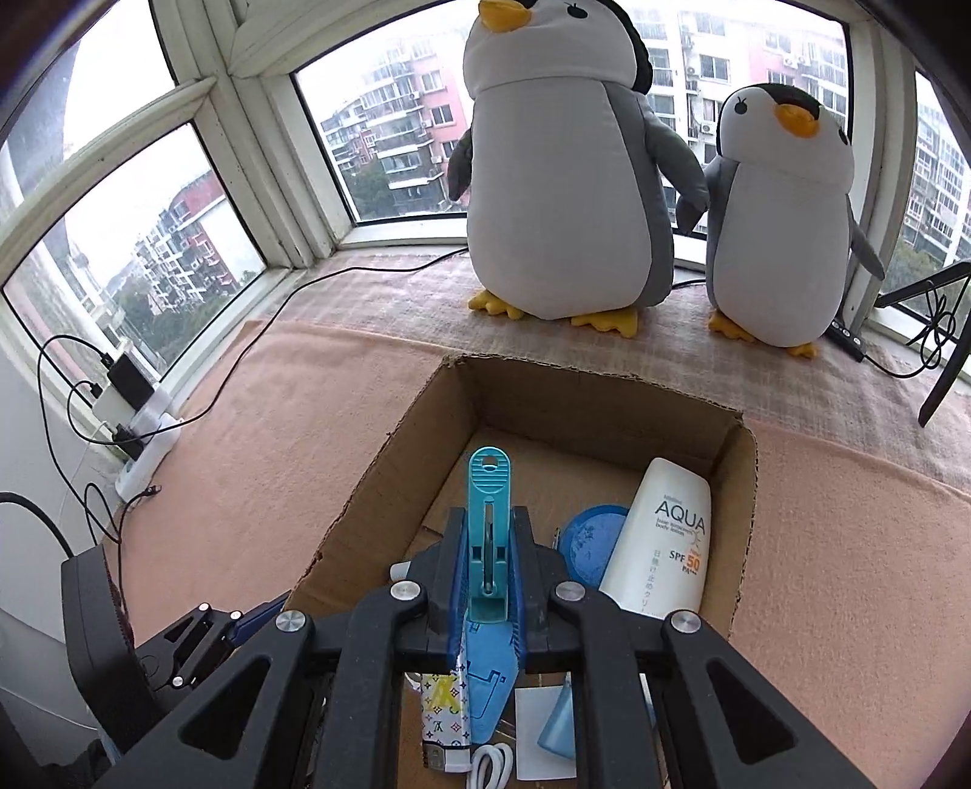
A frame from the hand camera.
the teal clip width across: 1.1cm
the cardboard box distance to camera: 21.1cm
